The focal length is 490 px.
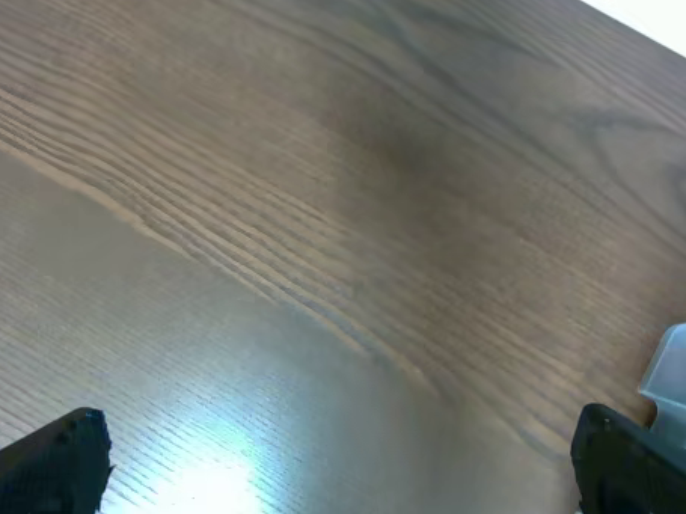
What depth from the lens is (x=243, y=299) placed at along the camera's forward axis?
37.4cm

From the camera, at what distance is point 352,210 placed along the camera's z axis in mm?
389

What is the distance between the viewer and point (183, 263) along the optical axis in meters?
0.375

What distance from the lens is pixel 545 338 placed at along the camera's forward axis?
1.265ft

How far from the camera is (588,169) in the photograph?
1.330ft

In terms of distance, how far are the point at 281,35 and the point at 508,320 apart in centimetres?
29.6

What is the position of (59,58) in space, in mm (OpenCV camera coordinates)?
(-231, -162, 390)

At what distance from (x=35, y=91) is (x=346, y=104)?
0.823ft

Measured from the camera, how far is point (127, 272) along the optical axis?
1.219ft

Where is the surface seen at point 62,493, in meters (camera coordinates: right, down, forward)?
(-0.049, 0.041, 0.083)

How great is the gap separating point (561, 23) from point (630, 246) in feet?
0.649

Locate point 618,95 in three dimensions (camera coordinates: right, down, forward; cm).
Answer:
(23.2, -13.6, 41.6)

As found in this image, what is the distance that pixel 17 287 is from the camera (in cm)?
36.5

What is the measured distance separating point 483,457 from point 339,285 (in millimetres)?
169

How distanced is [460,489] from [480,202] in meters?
0.221

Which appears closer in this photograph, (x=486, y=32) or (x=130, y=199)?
(x=130, y=199)

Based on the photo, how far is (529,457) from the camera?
0.373 m

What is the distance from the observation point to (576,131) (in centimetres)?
40.9

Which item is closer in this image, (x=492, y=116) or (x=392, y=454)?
(x=392, y=454)

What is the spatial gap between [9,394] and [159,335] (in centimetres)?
11.8
